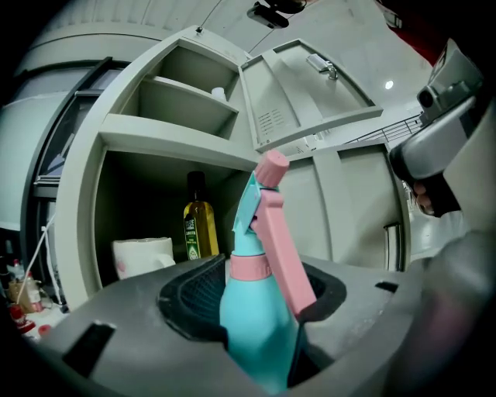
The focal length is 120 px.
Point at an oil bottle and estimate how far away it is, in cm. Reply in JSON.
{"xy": [199, 226], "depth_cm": 18.4}
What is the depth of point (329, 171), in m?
0.167
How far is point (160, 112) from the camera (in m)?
0.252
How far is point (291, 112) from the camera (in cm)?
20.1
